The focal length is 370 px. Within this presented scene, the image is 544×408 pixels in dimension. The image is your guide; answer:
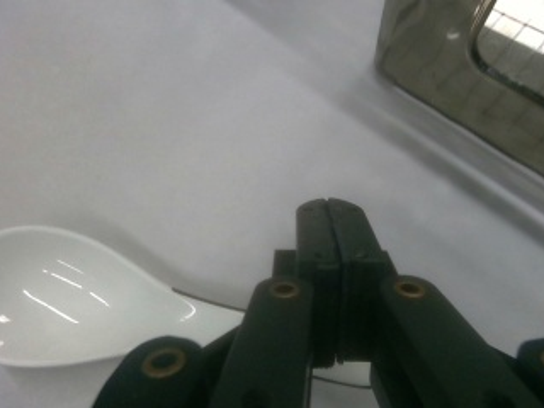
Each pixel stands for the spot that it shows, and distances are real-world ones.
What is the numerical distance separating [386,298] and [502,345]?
0.076m

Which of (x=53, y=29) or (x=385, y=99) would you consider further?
(x=53, y=29)

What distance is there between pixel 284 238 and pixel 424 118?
0.072 meters

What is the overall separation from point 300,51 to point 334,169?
0.057 metres

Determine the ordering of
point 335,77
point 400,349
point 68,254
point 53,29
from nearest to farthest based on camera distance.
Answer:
point 400,349 → point 68,254 → point 335,77 → point 53,29

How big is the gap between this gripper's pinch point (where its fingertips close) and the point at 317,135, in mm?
47

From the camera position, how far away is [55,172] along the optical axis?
152 mm

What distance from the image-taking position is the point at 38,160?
0.508 feet

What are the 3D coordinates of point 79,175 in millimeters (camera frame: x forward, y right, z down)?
(150, -76, -11)

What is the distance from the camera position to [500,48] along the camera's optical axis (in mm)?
147

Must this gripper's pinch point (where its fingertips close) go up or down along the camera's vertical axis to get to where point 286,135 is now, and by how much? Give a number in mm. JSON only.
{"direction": "up", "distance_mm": 34}

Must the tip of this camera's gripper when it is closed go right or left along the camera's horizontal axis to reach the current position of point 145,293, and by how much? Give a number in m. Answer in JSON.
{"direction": "left", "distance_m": 0.054}

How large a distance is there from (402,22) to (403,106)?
0.034 m

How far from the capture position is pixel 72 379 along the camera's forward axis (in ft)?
0.411

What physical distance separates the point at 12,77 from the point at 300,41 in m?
0.129

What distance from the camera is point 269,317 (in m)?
0.062

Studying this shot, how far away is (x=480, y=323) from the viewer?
115 mm

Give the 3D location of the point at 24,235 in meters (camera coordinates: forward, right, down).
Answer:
(0.124, -0.080, 0.010)

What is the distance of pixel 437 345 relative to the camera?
2.11 inches

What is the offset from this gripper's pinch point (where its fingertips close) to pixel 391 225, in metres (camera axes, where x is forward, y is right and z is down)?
(0.018, 0.027, 0.001)

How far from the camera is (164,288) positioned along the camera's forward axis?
0.118 metres

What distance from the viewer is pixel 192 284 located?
0.131 meters

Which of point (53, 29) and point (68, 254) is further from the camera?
point (53, 29)

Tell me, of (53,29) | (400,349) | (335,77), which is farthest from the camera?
(53,29)

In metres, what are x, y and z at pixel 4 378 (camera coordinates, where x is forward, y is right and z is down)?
(0.128, -0.089, 0.058)

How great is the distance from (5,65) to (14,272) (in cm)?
10.4
